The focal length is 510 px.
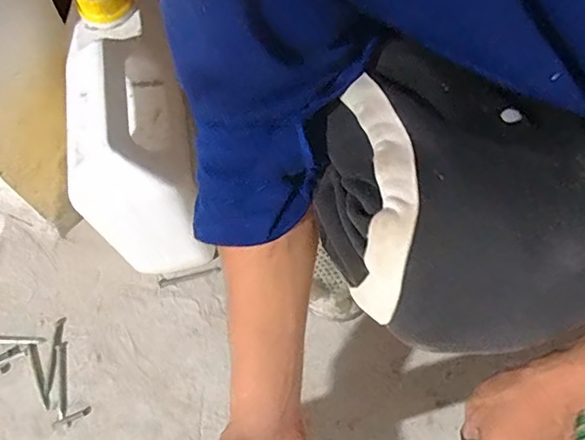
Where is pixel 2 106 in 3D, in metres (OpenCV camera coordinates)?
(-0.257, -0.100, 0.452)

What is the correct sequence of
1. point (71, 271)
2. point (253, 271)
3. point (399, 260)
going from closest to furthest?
point (399, 260)
point (253, 271)
point (71, 271)

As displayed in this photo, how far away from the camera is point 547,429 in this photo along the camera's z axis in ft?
1.272

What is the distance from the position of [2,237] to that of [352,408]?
0.460 m

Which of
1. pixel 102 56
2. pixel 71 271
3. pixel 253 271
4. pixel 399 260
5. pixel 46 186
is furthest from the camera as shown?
pixel 71 271

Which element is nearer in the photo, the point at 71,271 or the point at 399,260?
the point at 399,260

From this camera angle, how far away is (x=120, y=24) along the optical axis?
43.7 cm

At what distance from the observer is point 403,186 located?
22.8 centimetres

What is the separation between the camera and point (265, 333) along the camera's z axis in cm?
36.1

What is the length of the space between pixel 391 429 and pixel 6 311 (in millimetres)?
448

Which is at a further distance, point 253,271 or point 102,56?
point 102,56

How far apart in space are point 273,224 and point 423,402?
1.080 ft

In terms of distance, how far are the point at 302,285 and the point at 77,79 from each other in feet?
0.851

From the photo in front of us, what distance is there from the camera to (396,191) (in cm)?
23.1

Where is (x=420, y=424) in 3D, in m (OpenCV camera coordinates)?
(0.138, 0.219, 0.551)

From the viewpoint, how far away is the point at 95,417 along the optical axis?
21.43 inches

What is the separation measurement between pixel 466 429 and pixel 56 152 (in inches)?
18.92

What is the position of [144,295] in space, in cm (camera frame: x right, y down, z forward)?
(-17.2, 8.8, 59.6)

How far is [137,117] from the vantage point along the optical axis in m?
0.422

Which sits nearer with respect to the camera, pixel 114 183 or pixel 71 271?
pixel 114 183

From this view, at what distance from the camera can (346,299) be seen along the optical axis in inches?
21.62

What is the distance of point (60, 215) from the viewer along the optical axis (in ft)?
1.951

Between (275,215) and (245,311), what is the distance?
7.2cm
